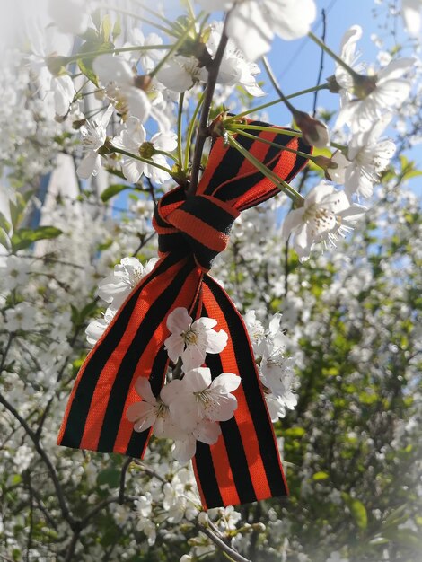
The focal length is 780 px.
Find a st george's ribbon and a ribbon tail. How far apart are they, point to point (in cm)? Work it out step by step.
St george's ribbon: at (200, 296), depth: about 31.5 cm
Ribbon tail: at (249, 425), depth: about 32.1 cm
Gap across the image: about 5.7 cm
Depth gap = 32.1 - 31.5 = 0.6 cm
Total distance = sqrt(gap across the image^2 + depth gap^2) = sqrt(5.7^2 + 0.6^2) = 5.7 cm
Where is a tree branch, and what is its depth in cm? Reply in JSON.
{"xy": [206, 111], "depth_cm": 27.6}
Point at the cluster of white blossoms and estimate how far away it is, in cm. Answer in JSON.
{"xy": [355, 154], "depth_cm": 26.5}
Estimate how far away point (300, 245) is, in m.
0.288
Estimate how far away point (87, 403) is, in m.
0.307
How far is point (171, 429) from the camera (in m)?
0.299
